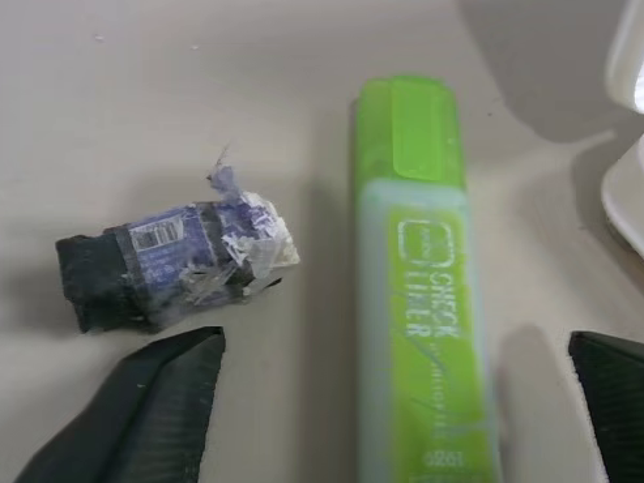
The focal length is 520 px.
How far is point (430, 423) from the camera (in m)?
0.087
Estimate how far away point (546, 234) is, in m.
0.130
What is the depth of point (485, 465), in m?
0.086
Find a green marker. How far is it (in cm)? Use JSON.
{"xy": [429, 467], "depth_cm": 8.4}
